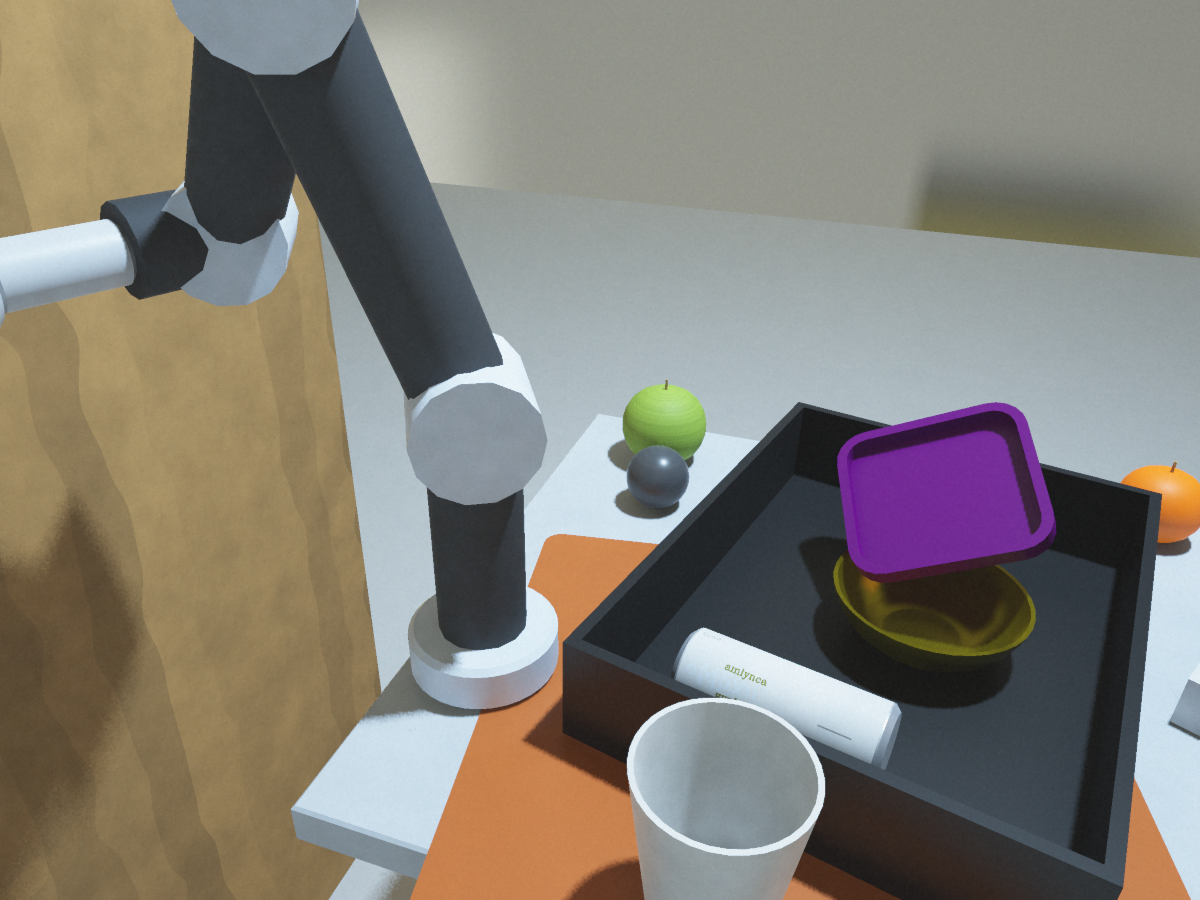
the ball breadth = 5.4 cm
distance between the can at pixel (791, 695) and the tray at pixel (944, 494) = 22.3 cm
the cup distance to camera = 46.8 cm
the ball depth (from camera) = 76.7 cm
